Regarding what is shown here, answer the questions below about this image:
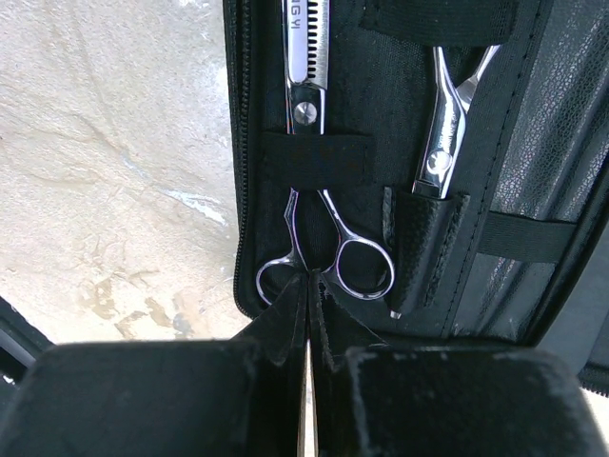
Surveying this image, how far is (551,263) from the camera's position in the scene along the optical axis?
14.6 centimetres

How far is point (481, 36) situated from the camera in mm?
102

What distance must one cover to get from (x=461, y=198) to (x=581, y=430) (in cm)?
11.2

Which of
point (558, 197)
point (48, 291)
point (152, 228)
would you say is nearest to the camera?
point (558, 197)

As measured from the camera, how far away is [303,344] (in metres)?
0.080

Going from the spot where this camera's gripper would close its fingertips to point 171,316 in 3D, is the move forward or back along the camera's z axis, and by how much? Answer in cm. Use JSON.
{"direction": "forward", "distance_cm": 3.2}

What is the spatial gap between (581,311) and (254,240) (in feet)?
0.440

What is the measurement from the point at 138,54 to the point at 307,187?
0.071 m

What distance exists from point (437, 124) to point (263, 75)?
57 millimetres

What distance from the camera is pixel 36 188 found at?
149 mm

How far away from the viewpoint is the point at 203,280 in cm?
16.9

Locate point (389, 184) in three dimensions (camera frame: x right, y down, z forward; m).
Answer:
(0.028, -0.018, 0.133)

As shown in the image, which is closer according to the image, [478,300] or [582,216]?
[582,216]

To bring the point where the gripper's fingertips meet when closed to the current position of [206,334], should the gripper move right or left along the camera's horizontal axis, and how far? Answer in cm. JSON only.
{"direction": "left", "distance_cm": 5.1}

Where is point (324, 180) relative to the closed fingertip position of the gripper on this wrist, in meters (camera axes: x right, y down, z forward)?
(0.006, -0.036, -0.023)

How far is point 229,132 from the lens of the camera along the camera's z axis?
0.134 metres

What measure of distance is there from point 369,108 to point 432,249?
0.190 ft

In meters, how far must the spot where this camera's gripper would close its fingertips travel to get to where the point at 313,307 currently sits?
0.046

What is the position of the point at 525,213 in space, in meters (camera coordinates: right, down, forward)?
(0.079, -0.008, 0.137)

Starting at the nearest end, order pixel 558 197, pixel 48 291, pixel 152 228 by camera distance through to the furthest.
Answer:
pixel 558 197 < pixel 152 228 < pixel 48 291

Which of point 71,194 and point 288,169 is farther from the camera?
point 71,194

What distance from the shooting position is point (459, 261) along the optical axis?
0.484 feet

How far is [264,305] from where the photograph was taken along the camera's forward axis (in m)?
0.164

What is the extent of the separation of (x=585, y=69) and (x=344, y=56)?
72 mm

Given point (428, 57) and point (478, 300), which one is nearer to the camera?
point (428, 57)

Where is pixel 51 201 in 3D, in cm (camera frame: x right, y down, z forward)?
(-10.7, -1.4, 15.2)

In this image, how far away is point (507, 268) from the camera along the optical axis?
0.149 metres
